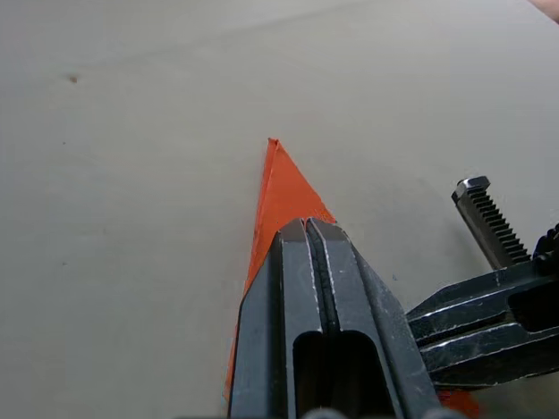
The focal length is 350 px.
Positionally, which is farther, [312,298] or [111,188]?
[111,188]

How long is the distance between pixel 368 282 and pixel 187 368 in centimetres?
6.2

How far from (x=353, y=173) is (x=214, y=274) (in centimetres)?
8.5

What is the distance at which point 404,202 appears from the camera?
171mm

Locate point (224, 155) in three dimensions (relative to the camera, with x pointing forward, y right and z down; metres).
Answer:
(0.147, -0.023, -0.022)

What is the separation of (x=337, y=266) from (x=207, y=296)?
0.060m

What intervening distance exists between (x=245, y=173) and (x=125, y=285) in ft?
0.205

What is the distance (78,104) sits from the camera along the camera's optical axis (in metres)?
0.138

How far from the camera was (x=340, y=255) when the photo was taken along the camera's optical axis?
70 millimetres

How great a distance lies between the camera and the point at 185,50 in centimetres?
17.9

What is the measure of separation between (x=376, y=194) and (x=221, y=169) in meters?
0.073

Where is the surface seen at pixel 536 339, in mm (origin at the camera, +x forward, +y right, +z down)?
(97, 71, 36)

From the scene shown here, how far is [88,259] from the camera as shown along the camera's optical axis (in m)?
0.108

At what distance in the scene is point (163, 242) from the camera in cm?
11.8

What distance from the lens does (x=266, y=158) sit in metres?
0.152

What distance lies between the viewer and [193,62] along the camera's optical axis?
0.579 feet

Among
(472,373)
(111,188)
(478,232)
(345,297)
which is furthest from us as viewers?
(478,232)

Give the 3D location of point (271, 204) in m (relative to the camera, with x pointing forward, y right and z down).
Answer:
(0.139, -0.003, -0.002)

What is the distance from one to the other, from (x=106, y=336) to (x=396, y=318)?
0.261 feet

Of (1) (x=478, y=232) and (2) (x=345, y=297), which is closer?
(2) (x=345, y=297)

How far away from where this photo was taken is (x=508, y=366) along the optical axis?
0.097 meters

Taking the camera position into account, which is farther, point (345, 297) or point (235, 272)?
point (235, 272)

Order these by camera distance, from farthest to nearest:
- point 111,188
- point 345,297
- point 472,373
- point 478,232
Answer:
point 478,232, point 111,188, point 472,373, point 345,297
